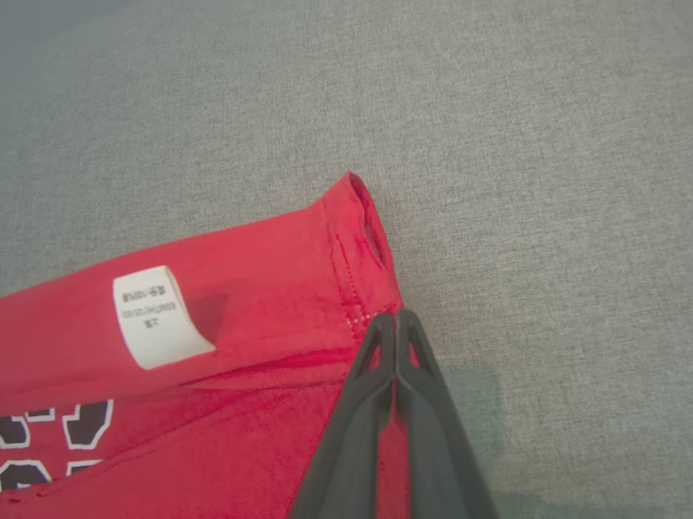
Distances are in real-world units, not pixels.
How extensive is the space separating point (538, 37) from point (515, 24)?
1.5 cm

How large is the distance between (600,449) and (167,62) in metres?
0.307

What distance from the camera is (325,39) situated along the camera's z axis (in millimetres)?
214

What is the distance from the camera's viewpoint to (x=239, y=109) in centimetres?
20.8

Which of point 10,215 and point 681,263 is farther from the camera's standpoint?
point 10,215

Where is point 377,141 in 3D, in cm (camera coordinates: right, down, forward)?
(1.6, -5.8, 17.9)

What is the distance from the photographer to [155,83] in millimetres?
235

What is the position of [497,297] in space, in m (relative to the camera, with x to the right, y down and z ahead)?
(0.063, 0.016, 0.141)

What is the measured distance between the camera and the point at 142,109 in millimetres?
228

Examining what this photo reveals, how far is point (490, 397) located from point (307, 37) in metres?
0.217

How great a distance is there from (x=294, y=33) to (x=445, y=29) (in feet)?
0.289

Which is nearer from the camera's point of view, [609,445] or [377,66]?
[609,445]

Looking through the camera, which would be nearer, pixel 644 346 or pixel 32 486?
pixel 644 346

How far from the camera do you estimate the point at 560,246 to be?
141 millimetres

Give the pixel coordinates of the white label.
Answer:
(153,316)

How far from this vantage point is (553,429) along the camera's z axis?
0.122 meters

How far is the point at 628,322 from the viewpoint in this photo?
0.126m

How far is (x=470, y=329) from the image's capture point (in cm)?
13.9
